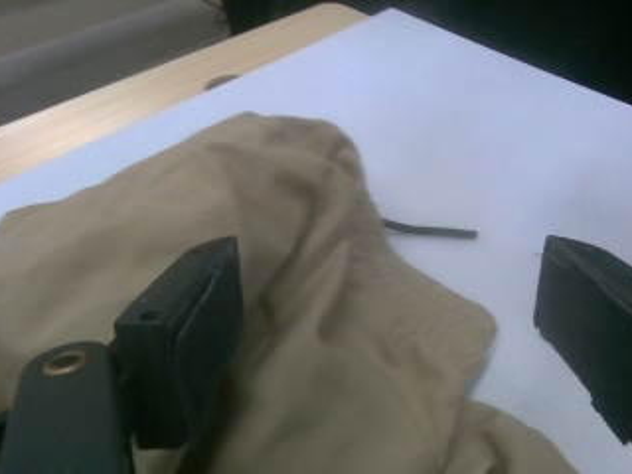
What distance separates point [74, 72] from the camera? (Unit: millimetres) Reply in plain English. Roughly 1583mm from the viewpoint.
closer to camera: point [399, 342] or point [162, 83]? Reply in plain English. Looks like point [399, 342].
Tell me how far into the scene point [395, 447] sits, measured from the camera. (Unit: millimetres) Reply in plain English. Maybe 202mm.
Compute the depth of point [577, 421] in camera coordinates. (Unit: millimetres) Reply in plain English. Approximately 218mm.
